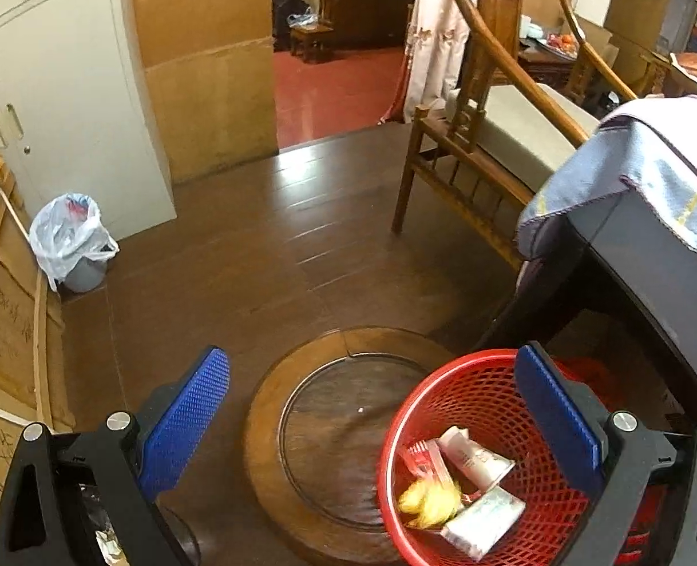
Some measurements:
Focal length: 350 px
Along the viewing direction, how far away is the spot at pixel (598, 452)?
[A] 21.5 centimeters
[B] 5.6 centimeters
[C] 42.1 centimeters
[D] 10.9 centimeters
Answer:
B
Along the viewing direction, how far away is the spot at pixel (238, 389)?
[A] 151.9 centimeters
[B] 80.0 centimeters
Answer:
B
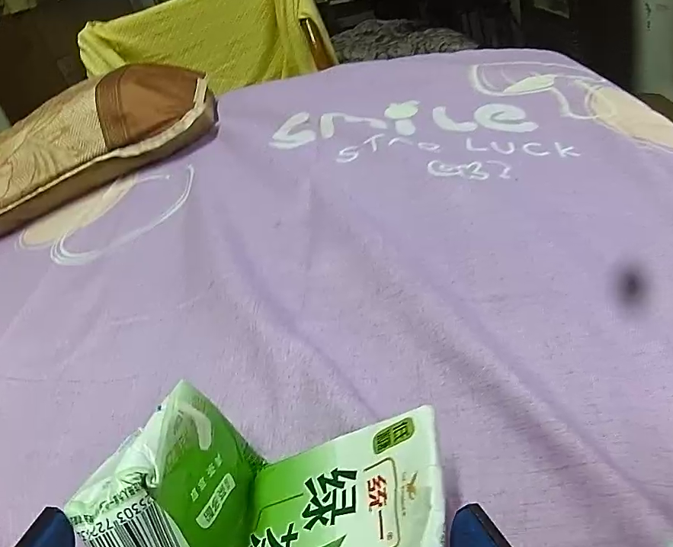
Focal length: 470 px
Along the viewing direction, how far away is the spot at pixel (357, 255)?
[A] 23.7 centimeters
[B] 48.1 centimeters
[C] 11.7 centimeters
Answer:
A
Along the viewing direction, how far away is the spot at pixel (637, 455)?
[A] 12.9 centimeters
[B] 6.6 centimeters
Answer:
A
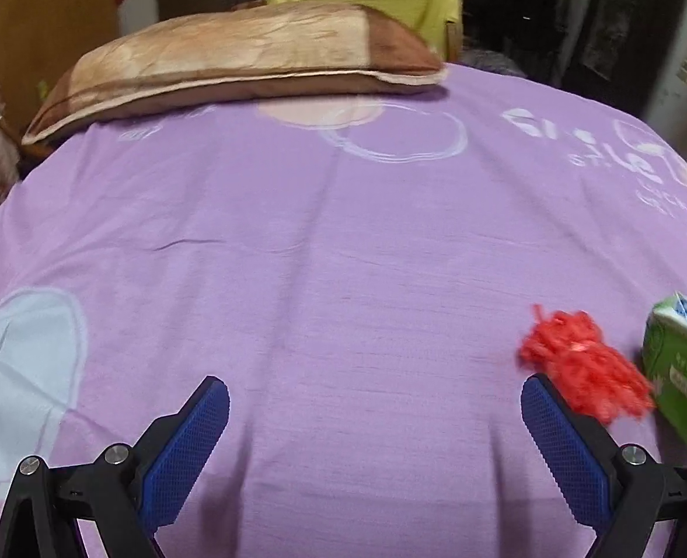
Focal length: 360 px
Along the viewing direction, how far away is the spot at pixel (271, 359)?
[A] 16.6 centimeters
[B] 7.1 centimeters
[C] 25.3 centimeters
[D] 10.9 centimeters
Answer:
A
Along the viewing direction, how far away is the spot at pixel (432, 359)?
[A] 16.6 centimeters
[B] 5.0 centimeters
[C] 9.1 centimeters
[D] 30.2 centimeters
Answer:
A
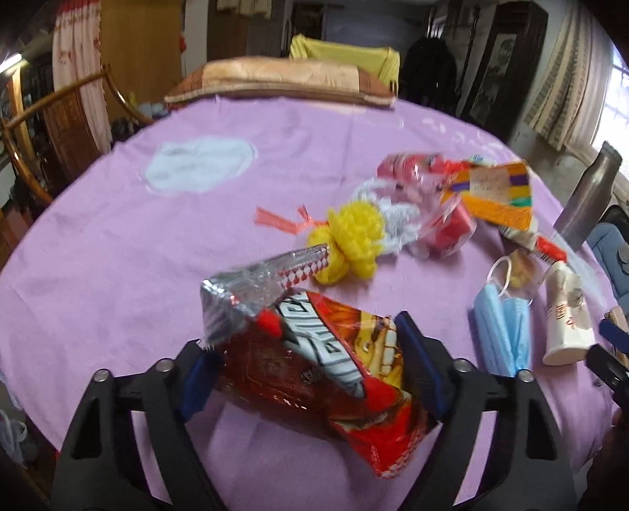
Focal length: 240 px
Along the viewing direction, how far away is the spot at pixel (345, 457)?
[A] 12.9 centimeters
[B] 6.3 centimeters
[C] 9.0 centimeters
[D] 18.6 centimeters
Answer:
C
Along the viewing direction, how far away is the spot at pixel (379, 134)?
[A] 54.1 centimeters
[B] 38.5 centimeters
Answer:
B
